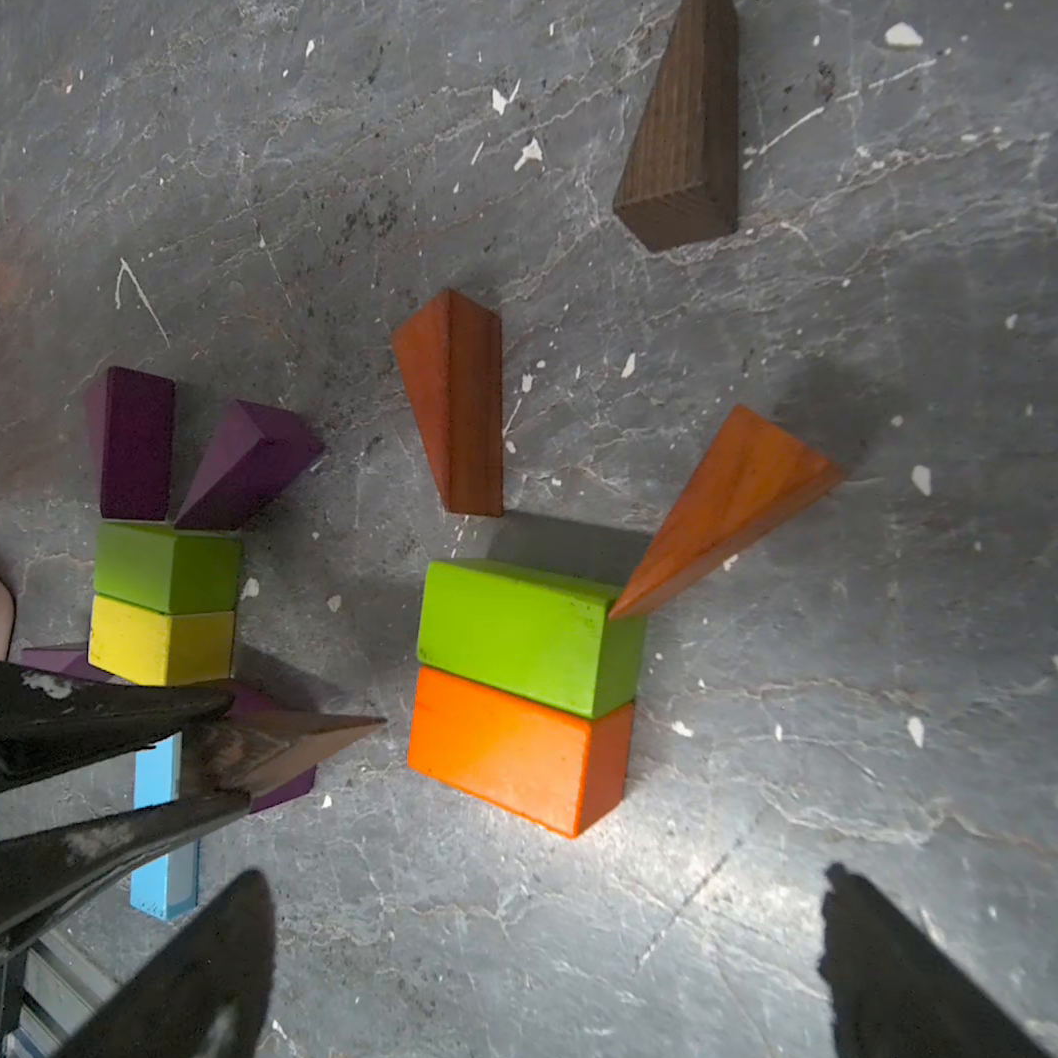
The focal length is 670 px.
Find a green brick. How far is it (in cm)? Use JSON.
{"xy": [518, 628], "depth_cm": 18.6}
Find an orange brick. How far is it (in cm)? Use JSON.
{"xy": [545, 761], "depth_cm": 18.0}
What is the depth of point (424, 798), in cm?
23.9
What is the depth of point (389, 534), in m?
0.253
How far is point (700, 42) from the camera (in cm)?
16.9
